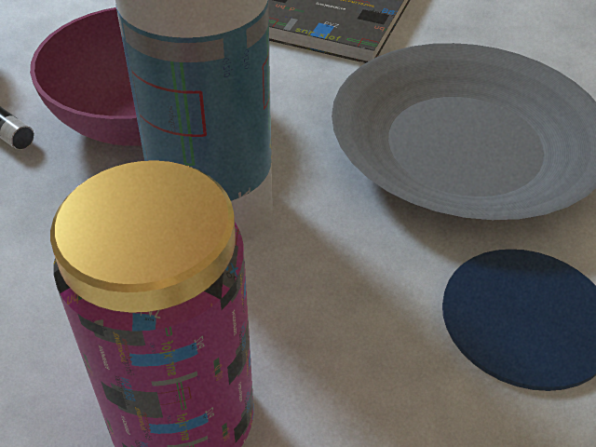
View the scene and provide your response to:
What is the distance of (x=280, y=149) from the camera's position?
518 millimetres

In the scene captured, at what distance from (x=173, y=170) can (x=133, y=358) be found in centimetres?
7.3

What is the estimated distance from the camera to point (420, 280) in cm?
43.7

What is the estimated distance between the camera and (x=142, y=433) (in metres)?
0.312

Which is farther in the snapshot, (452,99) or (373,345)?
(452,99)

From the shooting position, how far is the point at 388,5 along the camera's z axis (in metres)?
0.628

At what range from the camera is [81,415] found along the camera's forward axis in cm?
37.3

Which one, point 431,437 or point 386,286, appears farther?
point 386,286

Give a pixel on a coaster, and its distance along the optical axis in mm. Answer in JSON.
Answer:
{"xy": [523, 318], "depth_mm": 413}

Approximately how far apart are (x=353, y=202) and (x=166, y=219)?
0.760 feet

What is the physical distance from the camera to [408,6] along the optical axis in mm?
655

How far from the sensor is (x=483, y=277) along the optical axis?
434 mm

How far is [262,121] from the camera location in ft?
1.327

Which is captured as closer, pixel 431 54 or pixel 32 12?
pixel 431 54

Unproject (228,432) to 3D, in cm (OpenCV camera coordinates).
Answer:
(-3.2, 9.5, 33.3)

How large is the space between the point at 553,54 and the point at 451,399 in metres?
0.346

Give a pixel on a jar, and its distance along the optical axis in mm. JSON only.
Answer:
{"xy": [158, 304], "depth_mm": 252}

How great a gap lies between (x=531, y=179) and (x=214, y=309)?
11.82 inches

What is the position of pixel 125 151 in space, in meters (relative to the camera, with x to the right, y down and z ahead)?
(-0.121, -0.051, 0.514)

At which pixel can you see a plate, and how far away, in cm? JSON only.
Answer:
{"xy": [469, 130], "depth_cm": 52.8}
